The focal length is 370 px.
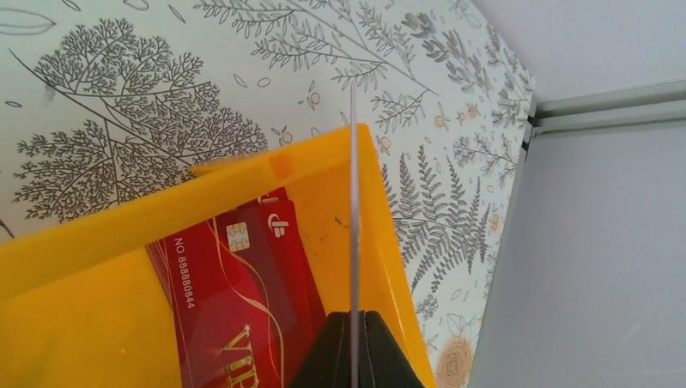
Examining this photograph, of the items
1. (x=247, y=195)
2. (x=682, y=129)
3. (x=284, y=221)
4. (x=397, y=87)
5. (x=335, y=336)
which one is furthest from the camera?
(x=682, y=129)

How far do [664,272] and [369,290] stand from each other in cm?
28.3

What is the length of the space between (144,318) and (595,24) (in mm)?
348

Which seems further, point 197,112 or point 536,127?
point 536,127

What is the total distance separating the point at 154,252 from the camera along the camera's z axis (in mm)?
149

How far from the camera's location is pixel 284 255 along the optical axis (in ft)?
0.522

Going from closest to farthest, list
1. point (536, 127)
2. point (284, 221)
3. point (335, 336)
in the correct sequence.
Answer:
point (335, 336) < point (284, 221) < point (536, 127)

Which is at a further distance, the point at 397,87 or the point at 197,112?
the point at 397,87

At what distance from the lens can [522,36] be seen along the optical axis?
0.308m

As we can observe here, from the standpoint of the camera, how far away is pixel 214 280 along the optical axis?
0.145 metres

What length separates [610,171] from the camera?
1.100 feet

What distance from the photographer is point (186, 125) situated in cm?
16.2

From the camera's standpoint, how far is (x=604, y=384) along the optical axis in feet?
0.931

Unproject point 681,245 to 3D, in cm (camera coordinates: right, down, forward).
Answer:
(26.4, 4.1, 27.9)

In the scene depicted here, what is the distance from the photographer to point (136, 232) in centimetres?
8.5

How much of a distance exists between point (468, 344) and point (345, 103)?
21.4 centimetres

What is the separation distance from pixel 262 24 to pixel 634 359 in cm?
35.2

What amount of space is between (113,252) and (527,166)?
39.1 centimetres

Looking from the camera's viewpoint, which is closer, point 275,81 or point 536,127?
point 275,81

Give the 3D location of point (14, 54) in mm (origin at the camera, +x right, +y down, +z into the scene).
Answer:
(-113, -48, 129)

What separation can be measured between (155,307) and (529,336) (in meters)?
0.323

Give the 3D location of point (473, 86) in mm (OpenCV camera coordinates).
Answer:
(103, -85, 288)

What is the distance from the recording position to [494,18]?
298mm
